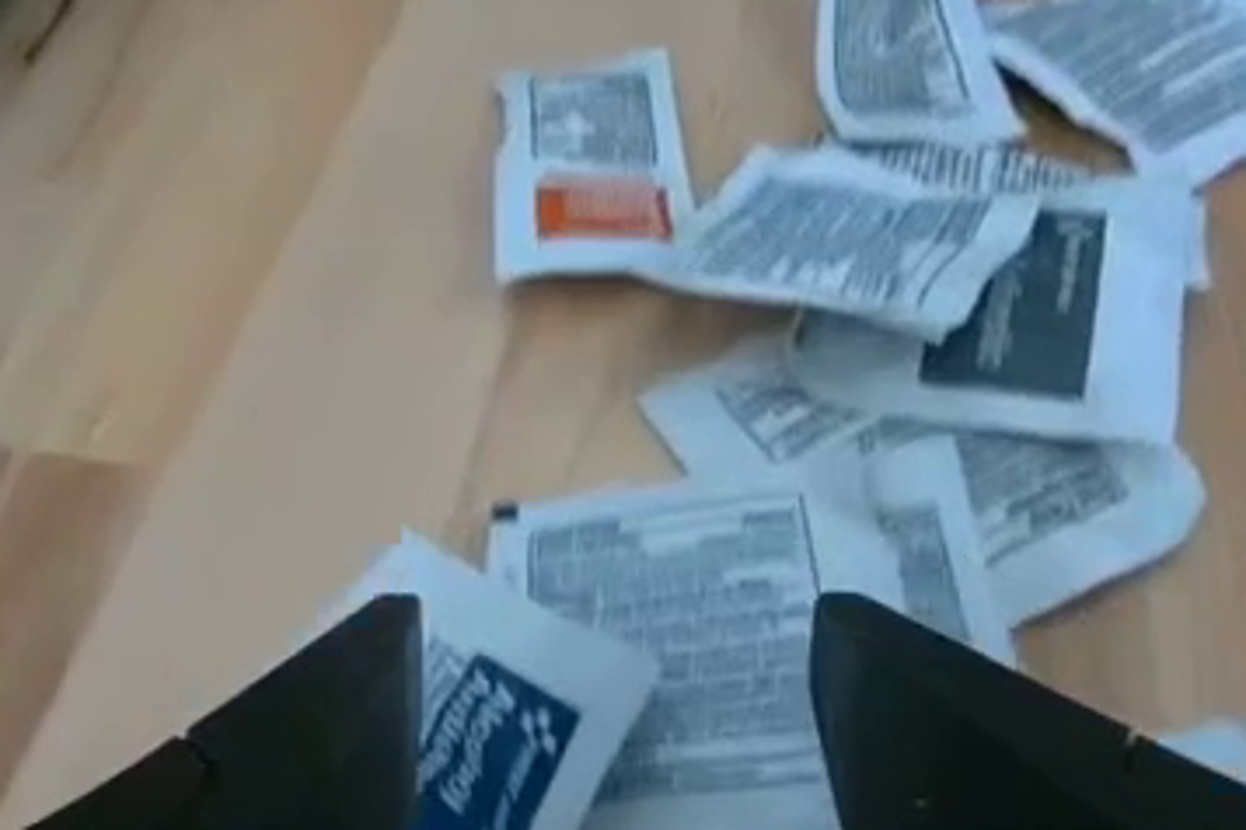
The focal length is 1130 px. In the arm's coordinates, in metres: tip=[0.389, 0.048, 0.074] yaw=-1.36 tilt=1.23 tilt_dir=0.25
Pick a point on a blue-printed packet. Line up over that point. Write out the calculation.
Blue-printed packet: at (486, 758)
Where the gripper would land: (640, 780)
Offset right in the image ≈ -0.017 m
Offset up in the image ≈ 0.005 m
Image right, in the arm's axes = (cos(yaw), sin(yaw)) = (cos(-1.36), sin(-1.36)) = (0.209, -0.978)
Image up, in the arm's axes = (-sin(yaw), cos(yaw)) = (0.978, 0.209)
Move = offset right * image right + offset up * image up = -0.017 * (0.209, -0.978) + 0.005 * (0.978, 0.209) = (0.001, 0.018) m
Target = tip + move = (0.389, 0.048) + (0.001, 0.018) = (0.390, 0.066) m
Distance to move = sqrt(0.001^2 + 0.018^2) = 0.018 m
Lined up before the move (within 0.02 m)? 0.018 < 0.02, so yes
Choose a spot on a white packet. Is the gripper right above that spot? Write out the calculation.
White packet: at (706, 639)
Where the gripper would land: (640, 780)
Offset right in the image ≈ 0.009 m
Offset up in the image ≈ 0.017 m
Image right, in the arm's axes = (cos(yaw), sin(yaw)) = (cos(-1.36), sin(-1.36)) = (0.209, -0.978)
Image up, in the arm's axes = (-sin(yaw), cos(yaw)) = (0.978, 0.209)
Move = offset right * image right + offset up * image up = 0.009 * (0.209, -0.978) + 0.017 * (0.978, 0.209) = (0.019, -0.005) m
Target = tip + move = (0.389, 0.048) + (0.019, -0.005) = (0.408, 0.043) m
Distance to move = sqrt(0.019^2 + (-0.005)^2) = 0.01965 m
Lined up (within 0.02 m)? 0.01965 < 0.02, so yes
